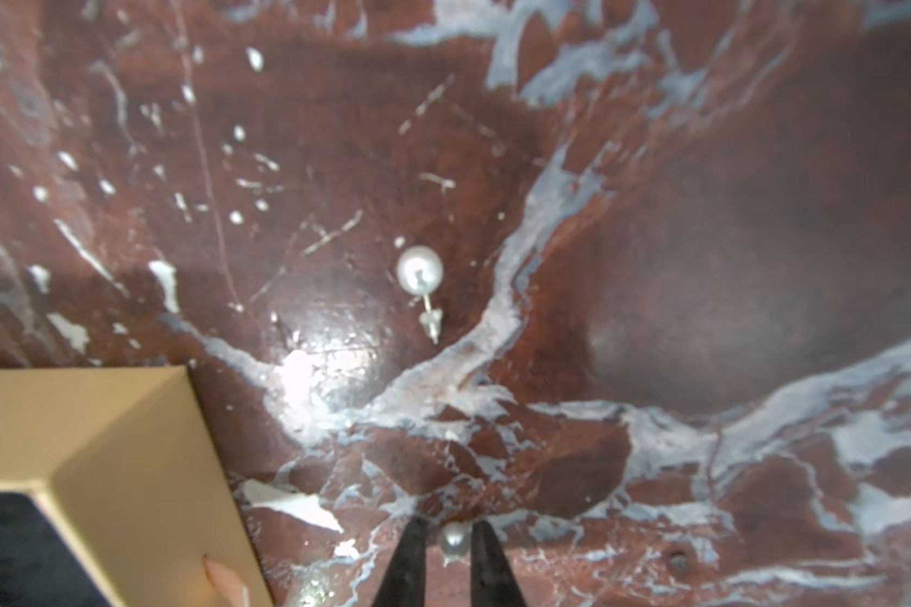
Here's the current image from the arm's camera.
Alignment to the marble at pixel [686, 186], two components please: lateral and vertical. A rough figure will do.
Right 38 mm, up 80 mm
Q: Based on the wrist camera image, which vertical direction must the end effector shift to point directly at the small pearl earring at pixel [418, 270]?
Up
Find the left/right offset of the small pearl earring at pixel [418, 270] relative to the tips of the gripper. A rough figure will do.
Left 5 mm
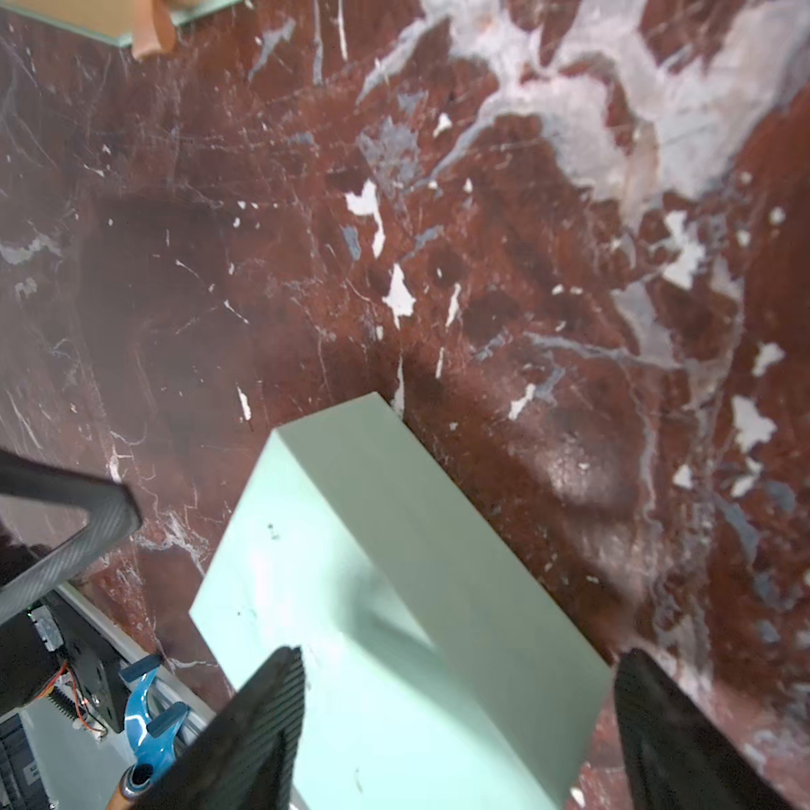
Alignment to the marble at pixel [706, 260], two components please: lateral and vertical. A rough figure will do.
Right 44 mm, up 73 mm
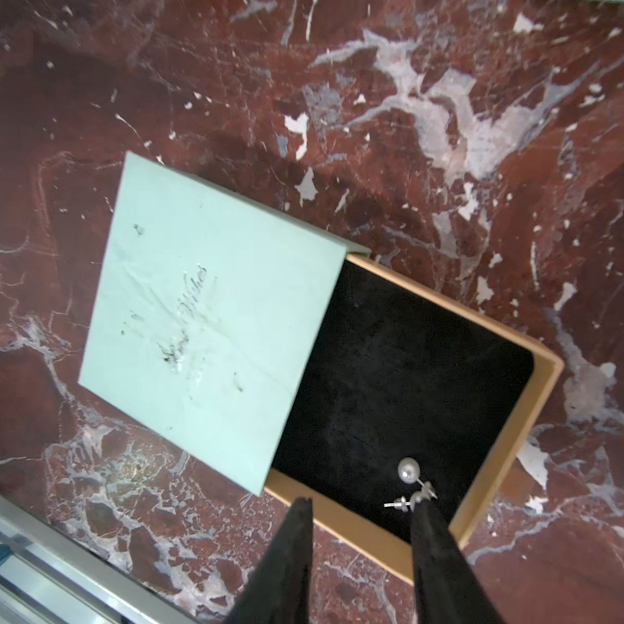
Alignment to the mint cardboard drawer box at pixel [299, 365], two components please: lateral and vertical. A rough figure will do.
Left 21 mm, up 19 mm
